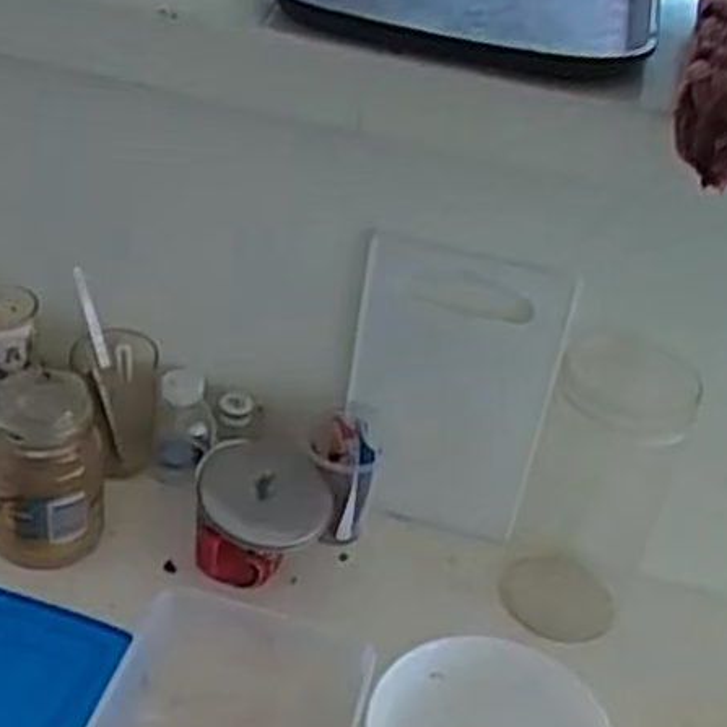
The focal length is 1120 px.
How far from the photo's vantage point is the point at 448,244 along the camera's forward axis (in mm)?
742

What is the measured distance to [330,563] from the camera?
813mm

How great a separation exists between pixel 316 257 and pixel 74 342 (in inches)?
7.34

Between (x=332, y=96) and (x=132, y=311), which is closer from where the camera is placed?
(x=332, y=96)

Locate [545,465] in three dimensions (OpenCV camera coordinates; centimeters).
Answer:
(12.7, 7.2, 78.7)

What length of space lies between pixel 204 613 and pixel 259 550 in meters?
0.069

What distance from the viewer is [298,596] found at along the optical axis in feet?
2.633

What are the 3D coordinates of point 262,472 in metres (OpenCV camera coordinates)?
(-0.068, 0.074, 0.757)

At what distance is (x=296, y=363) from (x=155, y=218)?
14.6 cm

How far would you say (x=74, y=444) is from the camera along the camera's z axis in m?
0.728

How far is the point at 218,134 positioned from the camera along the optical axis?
28.29 inches

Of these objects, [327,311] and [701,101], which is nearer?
[701,101]

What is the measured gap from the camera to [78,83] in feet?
2.331

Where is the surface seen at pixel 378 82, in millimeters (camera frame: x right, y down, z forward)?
(9, -168, 667)

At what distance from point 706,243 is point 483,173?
14.5 cm

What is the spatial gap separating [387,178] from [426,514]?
26.7 centimetres

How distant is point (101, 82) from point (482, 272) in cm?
27.5

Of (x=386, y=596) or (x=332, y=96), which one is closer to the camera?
(x=332, y=96)

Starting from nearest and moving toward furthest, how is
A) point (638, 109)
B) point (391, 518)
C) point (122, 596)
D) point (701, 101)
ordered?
point (701, 101) < point (638, 109) < point (122, 596) < point (391, 518)

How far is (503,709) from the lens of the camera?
0.683 meters

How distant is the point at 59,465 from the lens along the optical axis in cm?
73.0

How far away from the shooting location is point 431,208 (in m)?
0.726

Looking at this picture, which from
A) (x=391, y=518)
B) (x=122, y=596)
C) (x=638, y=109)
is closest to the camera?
(x=638, y=109)
